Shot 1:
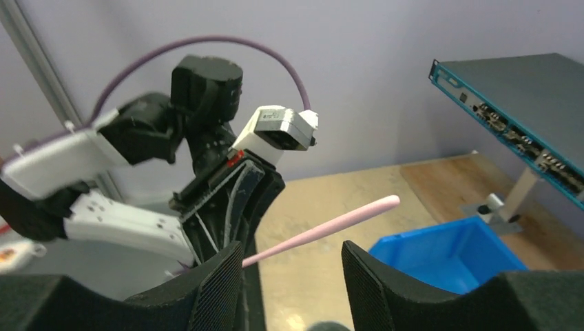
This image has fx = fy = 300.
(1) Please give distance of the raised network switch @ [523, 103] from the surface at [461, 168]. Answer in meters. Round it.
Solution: roughly 0.38 metres
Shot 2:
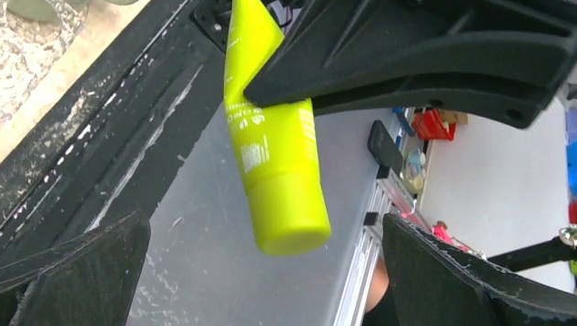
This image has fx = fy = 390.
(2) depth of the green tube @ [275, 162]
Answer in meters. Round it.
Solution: roughly 0.15 metres
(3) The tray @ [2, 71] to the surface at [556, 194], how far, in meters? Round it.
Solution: roughly 2.74 metres
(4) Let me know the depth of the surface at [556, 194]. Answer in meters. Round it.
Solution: roughly 2.33 metres
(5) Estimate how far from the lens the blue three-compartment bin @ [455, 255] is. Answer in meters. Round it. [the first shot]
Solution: roughly 0.62 metres
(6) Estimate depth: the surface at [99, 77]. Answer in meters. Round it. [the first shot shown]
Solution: roughly 0.60 metres
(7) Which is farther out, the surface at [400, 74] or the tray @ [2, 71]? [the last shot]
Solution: the tray @ [2, 71]
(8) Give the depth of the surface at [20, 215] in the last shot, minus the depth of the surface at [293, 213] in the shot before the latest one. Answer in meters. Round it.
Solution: -0.39 metres
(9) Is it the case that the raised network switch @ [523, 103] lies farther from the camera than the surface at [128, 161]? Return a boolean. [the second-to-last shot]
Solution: true
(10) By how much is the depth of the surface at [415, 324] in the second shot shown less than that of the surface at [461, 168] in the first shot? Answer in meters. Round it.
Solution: 0.72 metres
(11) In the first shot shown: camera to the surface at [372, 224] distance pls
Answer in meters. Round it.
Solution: roughly 0.70 metres
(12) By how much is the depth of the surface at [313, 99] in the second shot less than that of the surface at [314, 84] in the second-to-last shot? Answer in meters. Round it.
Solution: 0.52 metres
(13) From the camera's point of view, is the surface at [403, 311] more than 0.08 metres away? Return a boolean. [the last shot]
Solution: true
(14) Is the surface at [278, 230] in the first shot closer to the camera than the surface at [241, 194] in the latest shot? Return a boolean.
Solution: false
